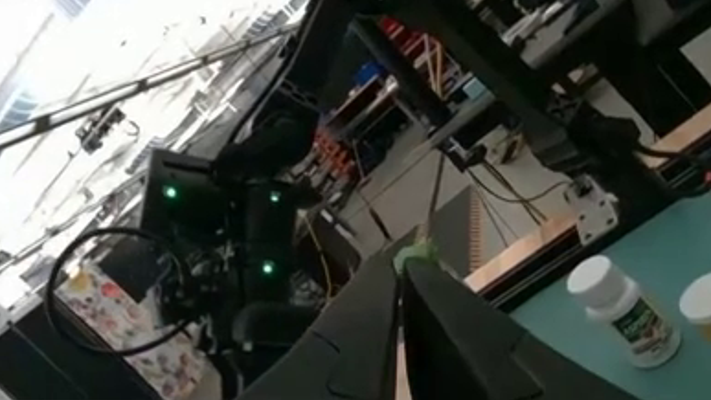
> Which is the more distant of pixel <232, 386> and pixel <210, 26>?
Pixel <210, 26> is farther.
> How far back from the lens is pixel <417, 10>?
Around 61.8 centimetres.
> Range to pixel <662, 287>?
About 57.3 centimetres from the camera.
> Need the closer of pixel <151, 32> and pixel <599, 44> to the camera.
I'd say pixel <599, 44>.
